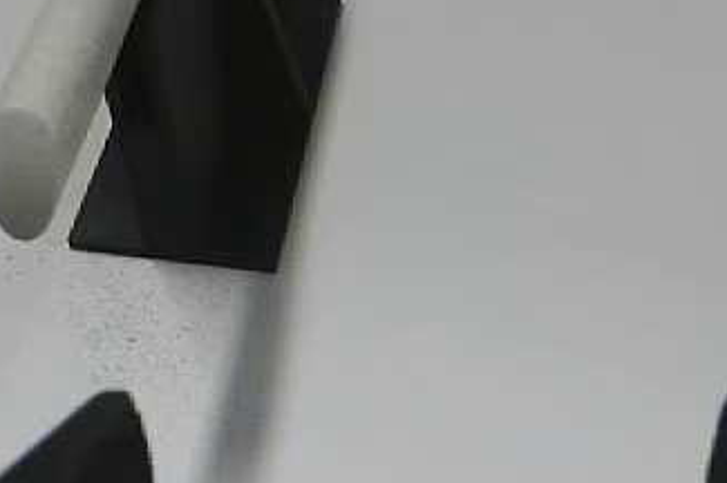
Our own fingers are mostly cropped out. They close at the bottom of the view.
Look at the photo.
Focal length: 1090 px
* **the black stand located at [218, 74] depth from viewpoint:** 15.8 inches
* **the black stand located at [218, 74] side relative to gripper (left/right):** Left
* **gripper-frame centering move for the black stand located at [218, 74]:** Left: 3.0 inches, then down: 1.4 inches
